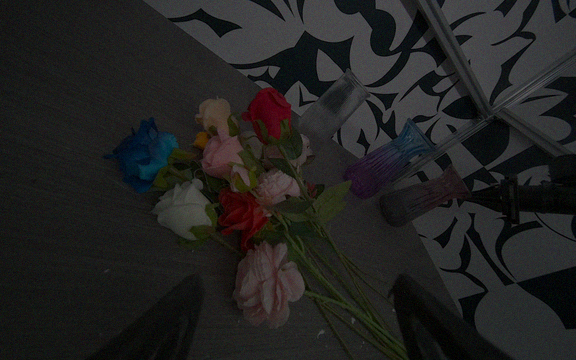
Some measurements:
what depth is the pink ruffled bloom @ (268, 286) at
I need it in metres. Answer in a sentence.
The distance between the camera and the pink ruffled bloom @ (268, 286) comes out to 0.200 m.
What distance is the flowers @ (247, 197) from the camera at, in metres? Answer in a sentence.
In this image, the depth of the flowers @ (247, 197) is roughly 0.230 m.
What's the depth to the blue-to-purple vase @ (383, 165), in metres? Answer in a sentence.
Measured from the camera, the blue-to-purple vase @ (383, 165) is 0.536 m away.
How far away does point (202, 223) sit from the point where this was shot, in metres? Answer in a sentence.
The camera is separated from point (202, 223) by 0.210 m.
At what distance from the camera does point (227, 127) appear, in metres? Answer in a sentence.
The z-distance from the camera to point (227, 127) is 0.278 m.
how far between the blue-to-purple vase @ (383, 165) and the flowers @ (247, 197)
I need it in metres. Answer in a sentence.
The 3D distance between the blue-to-purple vase @ (383, 165) and the flowers @ (247, 197) comes to 0.422 m.
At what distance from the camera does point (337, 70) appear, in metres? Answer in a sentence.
From the viewpoint of this photo, point (337, 70) is 0.613 m away.
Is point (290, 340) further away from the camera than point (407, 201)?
nope
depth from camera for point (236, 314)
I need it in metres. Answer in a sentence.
The range from the camera to point (236, 314) is 0.217 m.
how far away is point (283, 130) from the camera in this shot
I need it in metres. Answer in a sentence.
The estimated depth of point (283, 130) from the camera is 0.234 m.
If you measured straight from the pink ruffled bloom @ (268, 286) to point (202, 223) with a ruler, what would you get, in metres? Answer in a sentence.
distance from the pink ruffled bloom @ (268, 286) to point (202, 223) is roughly 0.090 m
